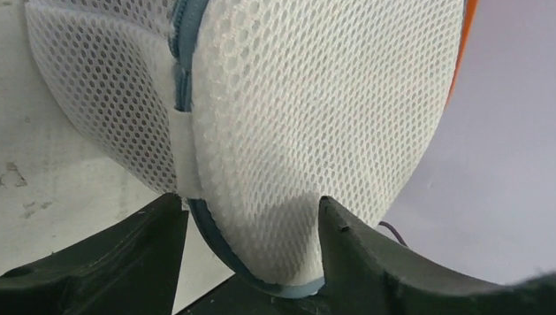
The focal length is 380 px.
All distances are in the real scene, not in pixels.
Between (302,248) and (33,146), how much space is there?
0.136 m

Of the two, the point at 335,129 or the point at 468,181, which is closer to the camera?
the point at 335,129

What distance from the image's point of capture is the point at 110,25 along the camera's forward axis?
4.62 inches

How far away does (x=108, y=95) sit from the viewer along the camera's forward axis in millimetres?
138

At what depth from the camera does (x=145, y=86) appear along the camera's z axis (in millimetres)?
121

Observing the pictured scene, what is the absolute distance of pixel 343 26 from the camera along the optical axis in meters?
0.133

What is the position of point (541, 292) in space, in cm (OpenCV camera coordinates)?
(2.3, 1.2, 3.4)

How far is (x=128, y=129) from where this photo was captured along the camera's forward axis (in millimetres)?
144

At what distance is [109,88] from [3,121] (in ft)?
0.224

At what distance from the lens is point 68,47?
0.137 meters

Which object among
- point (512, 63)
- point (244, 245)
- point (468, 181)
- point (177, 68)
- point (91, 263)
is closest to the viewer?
point (91, 263)

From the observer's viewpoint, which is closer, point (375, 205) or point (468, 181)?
point (375, 205)

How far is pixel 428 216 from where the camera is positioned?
0.759 metres

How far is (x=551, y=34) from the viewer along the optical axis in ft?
2.027

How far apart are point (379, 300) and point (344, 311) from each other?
0.112 feet

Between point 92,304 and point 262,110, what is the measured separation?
70mm

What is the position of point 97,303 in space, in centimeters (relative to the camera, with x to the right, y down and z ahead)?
(-3.5, 2.8, 7.3)

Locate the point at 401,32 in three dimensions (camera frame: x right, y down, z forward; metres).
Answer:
(0.051, -0.052, 0.160)

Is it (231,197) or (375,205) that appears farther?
(375,205)

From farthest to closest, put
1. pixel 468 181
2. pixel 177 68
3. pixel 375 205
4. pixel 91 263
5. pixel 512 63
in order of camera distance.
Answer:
pixel 468 181 > pixel 512 63 > pixel 375 205 > pixel 177 68 > pixel 91 263

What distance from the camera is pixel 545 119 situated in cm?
63.7

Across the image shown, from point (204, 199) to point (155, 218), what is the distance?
0.052 ft

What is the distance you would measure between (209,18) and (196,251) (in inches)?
9.92
